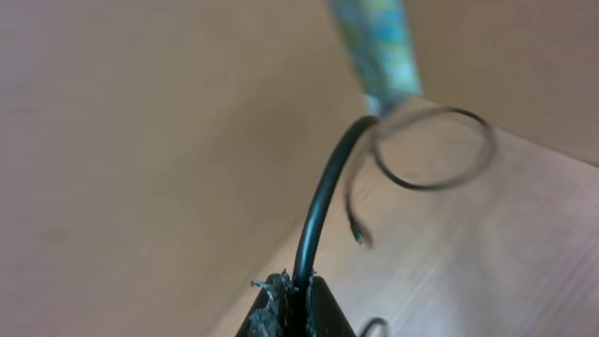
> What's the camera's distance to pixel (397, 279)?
around 35.6 centimetres
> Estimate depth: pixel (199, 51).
around 26.7 centimetres
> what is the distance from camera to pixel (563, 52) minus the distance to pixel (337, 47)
around -10.1 centimetres
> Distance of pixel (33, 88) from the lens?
around 21.0 centimetres
